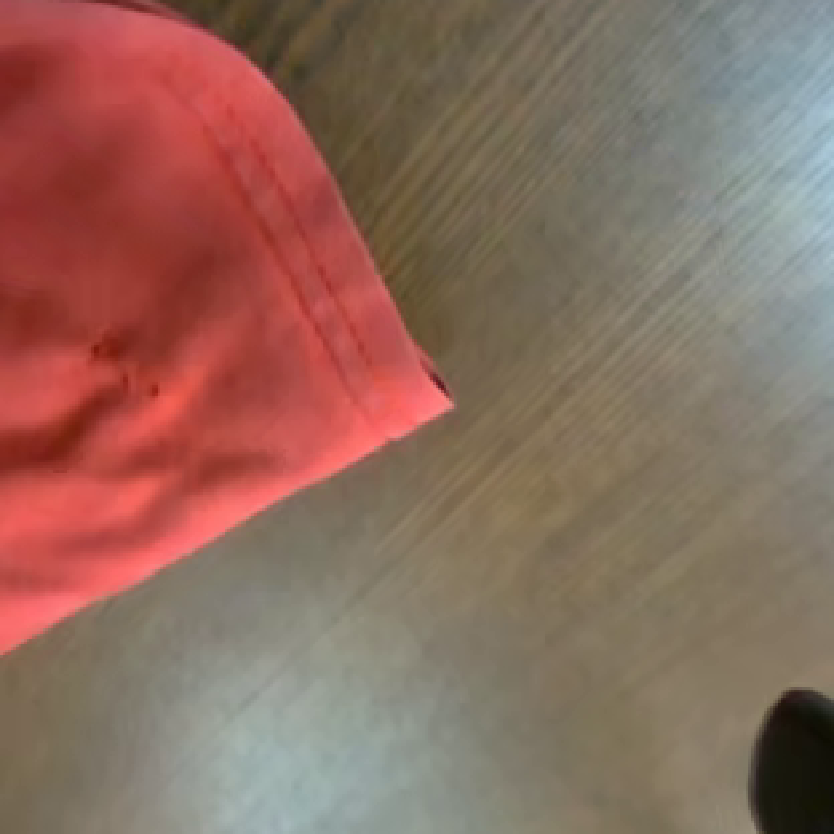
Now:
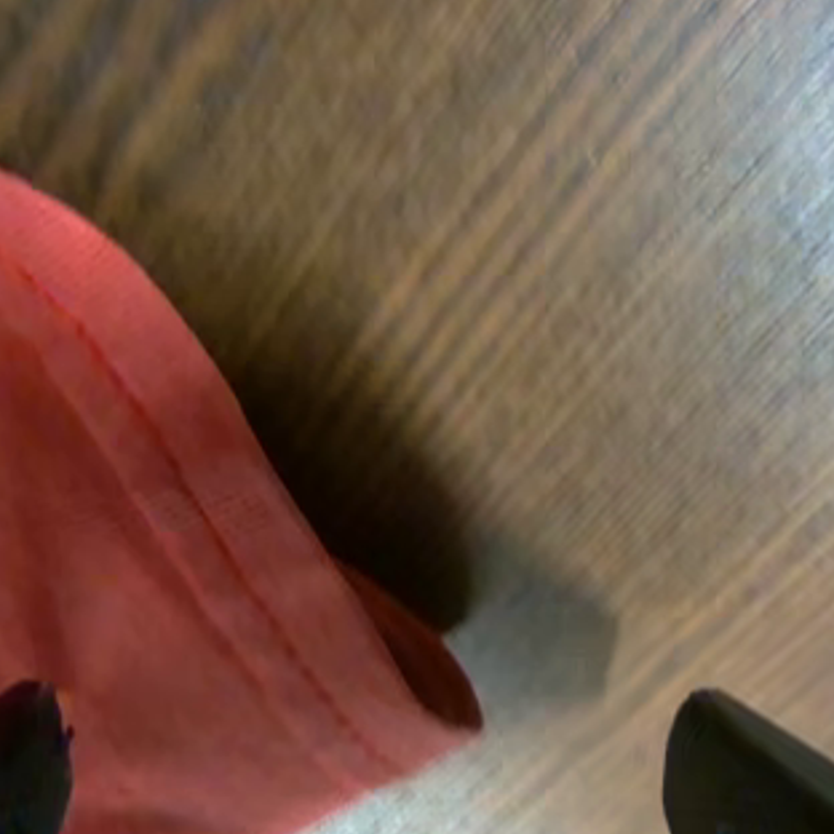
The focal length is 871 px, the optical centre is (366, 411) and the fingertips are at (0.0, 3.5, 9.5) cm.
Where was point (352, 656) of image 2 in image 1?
[391, 338]
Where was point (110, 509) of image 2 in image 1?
[255, 254]
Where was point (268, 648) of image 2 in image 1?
[341, 333]
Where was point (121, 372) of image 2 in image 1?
[276, 171]
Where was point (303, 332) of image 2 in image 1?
[370, 162]
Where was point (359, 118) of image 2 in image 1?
[414, 42]
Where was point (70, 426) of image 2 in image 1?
[242, 200]
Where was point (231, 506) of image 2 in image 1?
[331, 247]
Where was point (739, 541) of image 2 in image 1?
[606, 310]
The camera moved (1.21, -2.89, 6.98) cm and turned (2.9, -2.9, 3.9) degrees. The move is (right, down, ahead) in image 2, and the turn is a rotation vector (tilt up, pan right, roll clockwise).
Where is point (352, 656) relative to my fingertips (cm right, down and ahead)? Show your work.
Same point in image 1: (391, 338)
Lens distortion: small
With the camera's turn undone = (391, 338) rotated by (-2.9, 2.9, -3.9) degrees = (432, 379)
Disparity in y = 379 - 656 = -277 px
Pixels from centre = 379 - 411 = -32 px
Depth = (focal length * move down - pixels from centre * move ahead) / disparity = (871 * (-2.89) - (-32) * 6.98) / (-277) = (-2517.19 - (-223.36)) / (-277) = -2293.83 / (-277) = 8.3 cm
Right of the camera = (x - centre x) * depth / focal length = (352 - 366) * 8.3 / 871 = -0.1 cm
Down from the camera = (y - centre y) * depth / focal length = (656 - 411) * 8.3 / 871 = 2.3 cm
Offset = (right, down, depth) - fingertips = (-0.1, 2.3, 8.3) - (0.0, 3.5, 9.5) = (-0.1, -1.2, -1.2) cm
Is that point where the fingertips would close? maybe
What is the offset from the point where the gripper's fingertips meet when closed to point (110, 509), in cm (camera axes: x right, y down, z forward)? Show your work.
Same point in image 1: (255, 254)
Lens distortion: small
With the camera's turn undone = (255, 254) rotated by (-2.9, 2.9, -3.9) degrees = (291, 306)
Disparity in y = 306 - 509 = -203 px
Pixels from centre = 306 - 411 = -105 px
Depth = (focal length * move down - pixels from centre * move ahead) / disparity = (871 * (-2.89) - (-105) * 6.98) / (-203) = (-2517.19 - (-732.9)) / (-203) = -1784.29 / (-203) = 8.8 cm
Right of the camera = (x - centre x) * depth / focal length = (110 - 366) * 8.8 / 871 = -2.6 cm
Down from the camera = (y - centre y) * depth / focal length = (509 - 411) * 8.8 / 871 = 1.0 cm
Offset = (right, down, depth) - fingertips = (-2.6, 1.0, 8.8) - (0.0, 3.5, 9.5) = (-2.6, -2.5, -0.7) cm
Is that point where the fingertips would close? no
